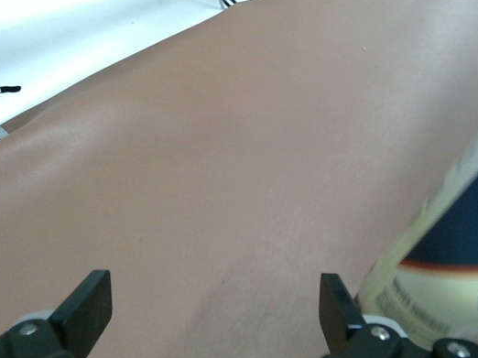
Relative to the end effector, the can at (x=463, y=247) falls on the right.
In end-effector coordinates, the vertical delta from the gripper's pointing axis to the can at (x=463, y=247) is 1.6 centimetres up.
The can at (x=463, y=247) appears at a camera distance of 17.9 centimetres.
